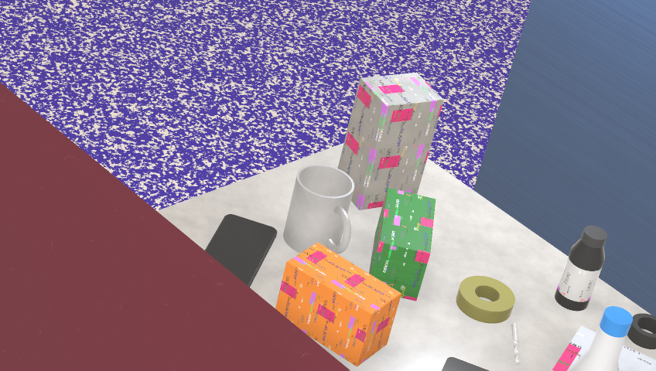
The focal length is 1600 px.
How far is the mug at (319, 209) from point (577, 228) (feet)? Round it. Answer in JSON.
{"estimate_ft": 2}
what is distance of the mug at (319, 209) to the camera
Measure in feet. Round it. Answer in JSON.
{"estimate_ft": 7}
Please tell me the depth of point (302, 148) as seen from the camera. Measure in feet. Round it. Answer in JSON.
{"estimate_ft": 11}
What is the depth value of the phone at (241, 246) (feet)? Round it. Answer in JSON.
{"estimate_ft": 7}
Work out how far the phone at (241, 246) is from point (173, 195). Measure in feet. Round it. Answer in JSON.
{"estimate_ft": 4}
